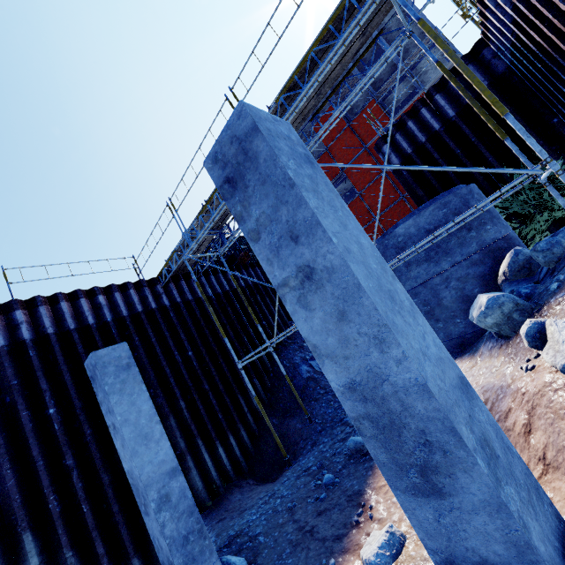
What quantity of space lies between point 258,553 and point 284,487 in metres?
1.86

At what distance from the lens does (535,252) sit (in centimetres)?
480

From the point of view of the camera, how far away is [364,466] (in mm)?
5473

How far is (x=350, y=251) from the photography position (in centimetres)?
186

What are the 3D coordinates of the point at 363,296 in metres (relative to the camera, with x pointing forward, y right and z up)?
(1.71, 0.49, -0.08)

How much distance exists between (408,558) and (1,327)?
9811 mm

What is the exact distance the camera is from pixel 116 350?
17.4 ft

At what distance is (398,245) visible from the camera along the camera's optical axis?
723cm

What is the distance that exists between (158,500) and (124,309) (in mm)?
6493

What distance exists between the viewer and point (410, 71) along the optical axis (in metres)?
33.1

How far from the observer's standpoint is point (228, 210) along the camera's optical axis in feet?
30.9

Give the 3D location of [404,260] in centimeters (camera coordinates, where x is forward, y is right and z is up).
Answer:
(657, 284, 50)

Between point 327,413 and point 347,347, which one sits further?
point 327,413

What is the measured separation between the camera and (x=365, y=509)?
4.43m

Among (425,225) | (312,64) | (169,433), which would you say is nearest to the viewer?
(312,64)

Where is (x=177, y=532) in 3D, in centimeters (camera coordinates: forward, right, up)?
(448, -166, -397)

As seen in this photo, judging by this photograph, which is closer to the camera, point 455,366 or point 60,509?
point 455,366

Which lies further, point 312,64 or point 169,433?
point 169,433

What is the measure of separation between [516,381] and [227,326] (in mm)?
9838

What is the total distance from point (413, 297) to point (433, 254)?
1221 millimetres

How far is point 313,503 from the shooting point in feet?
17.7

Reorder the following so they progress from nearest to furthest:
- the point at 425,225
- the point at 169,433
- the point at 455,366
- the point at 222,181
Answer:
the point at 455,366 → the point at 222,181 → the point at 425,225 → the point at 169,433

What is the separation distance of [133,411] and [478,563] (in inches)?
200
